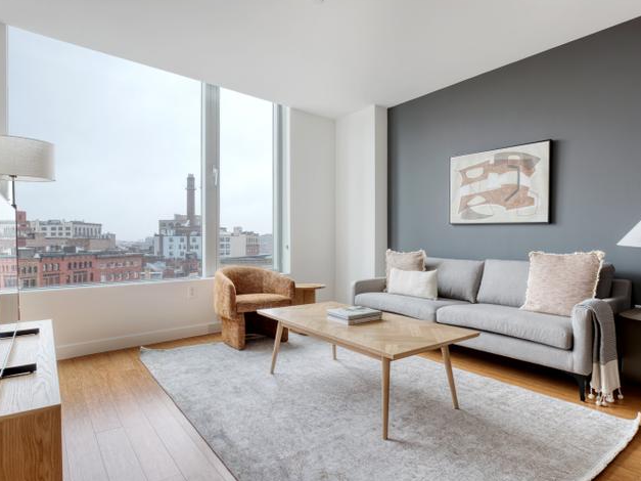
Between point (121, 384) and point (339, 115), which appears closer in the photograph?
point (121, 384)

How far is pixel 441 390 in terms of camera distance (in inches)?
101

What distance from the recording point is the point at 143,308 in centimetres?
384

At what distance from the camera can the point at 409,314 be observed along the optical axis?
11.4ft

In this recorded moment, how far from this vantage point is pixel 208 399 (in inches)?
98.3

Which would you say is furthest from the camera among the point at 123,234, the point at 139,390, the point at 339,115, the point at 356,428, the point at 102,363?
the point at 339,115

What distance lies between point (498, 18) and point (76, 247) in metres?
3.99

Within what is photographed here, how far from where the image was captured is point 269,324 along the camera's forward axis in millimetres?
3976

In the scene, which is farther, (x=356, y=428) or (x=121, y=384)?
(x=121, y=384)

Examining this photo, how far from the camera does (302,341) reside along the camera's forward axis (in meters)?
3.83

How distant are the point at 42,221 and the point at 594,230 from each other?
183 inches

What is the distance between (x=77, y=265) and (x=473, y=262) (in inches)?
146

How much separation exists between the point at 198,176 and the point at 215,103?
840 millimetres

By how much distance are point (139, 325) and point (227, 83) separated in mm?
2613

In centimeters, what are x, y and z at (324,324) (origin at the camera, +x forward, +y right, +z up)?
(256, 3, -56)

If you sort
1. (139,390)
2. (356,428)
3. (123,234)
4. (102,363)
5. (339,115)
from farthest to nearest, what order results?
(339,115)
(123,234)
(102,363)
(139,390)
(356,428)

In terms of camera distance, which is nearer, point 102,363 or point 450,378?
point 450,378

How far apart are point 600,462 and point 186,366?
2.73m

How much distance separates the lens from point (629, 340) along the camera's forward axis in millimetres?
2565

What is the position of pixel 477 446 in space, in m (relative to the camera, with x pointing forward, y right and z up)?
(1.88, 0.78, -1.02)

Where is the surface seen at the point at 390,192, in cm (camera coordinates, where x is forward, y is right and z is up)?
(489, 89, 60)

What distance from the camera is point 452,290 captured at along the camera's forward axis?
12.4 feet

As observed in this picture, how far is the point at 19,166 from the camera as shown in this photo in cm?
242
